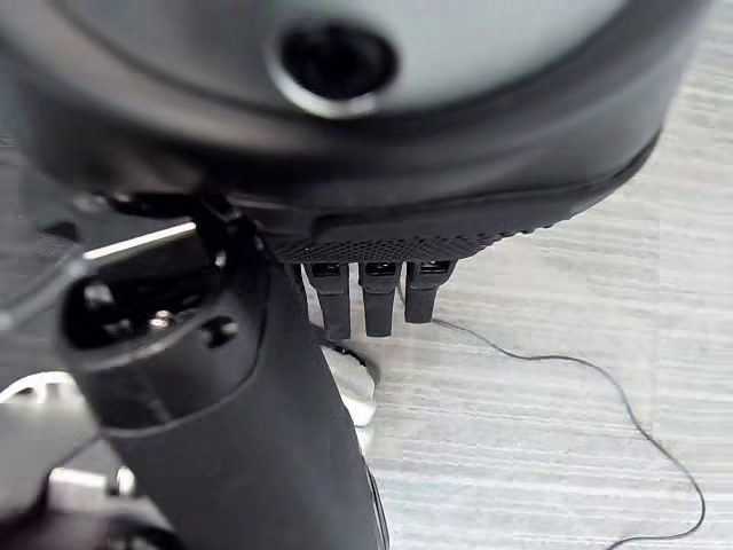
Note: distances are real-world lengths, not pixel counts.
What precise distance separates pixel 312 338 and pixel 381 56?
0.052 m

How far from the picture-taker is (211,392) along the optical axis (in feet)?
0.163

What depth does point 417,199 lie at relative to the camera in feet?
0.209

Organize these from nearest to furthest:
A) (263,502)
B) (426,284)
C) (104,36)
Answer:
(104,36), (263,502), (426,284)

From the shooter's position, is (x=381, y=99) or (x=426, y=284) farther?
(x=426, y=284)

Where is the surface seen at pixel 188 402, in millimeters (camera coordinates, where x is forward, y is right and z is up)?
(49, -25, -16)

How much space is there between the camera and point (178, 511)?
0.055 metres

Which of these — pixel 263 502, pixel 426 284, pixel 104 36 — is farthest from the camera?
pixel 426 284

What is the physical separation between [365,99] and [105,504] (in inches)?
3.52

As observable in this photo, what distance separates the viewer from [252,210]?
6.3 cm

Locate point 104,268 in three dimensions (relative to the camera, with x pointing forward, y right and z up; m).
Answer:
(0.051, -0.038, 0.003)

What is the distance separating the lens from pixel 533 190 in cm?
6.5

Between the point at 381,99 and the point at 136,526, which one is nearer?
the point at 381,99

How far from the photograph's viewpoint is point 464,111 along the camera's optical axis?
49 mm

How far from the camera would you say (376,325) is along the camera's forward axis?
0.334 meters

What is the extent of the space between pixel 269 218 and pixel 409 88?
35 mm

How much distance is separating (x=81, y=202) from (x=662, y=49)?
85 millimetres

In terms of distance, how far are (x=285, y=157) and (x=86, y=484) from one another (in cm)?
7.6

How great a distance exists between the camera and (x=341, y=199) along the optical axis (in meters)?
0.060

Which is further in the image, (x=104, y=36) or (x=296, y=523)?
(x=296, y=523)

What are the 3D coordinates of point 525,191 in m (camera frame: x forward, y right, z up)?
(0.065, 0.030, 0.018)

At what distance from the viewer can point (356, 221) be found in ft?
0.238
